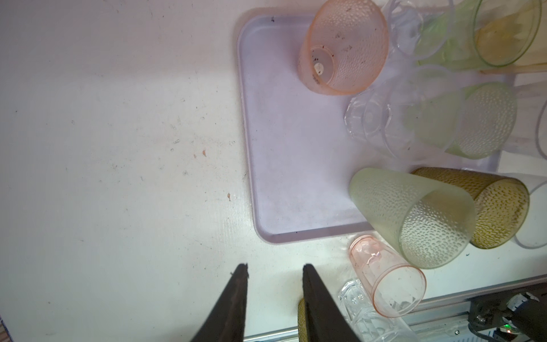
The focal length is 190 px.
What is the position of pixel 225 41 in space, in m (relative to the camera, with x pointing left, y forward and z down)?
(0.057, 0.220, -0.137)

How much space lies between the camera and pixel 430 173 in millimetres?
256

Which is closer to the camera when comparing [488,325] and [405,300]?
[405,300]

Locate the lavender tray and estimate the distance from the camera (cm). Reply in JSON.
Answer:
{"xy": [284, 177], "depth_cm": 26.3}

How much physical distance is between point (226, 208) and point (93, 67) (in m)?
0.213

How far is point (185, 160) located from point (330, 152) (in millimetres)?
193

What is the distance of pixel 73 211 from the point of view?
0.794 feet

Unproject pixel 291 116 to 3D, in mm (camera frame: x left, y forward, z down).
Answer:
(-22, 246, -62)

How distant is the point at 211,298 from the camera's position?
0.969 ft

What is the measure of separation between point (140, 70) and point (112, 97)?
43 mm

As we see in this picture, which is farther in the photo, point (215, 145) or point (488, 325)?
point (488, 325)

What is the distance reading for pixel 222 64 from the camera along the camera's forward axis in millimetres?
225

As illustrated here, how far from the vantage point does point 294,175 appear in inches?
10.42

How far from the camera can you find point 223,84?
23.0cm

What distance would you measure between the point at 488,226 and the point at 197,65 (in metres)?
0.360

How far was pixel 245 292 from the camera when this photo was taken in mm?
98

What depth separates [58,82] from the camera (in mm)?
210

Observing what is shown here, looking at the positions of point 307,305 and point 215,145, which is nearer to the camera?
point 307,305
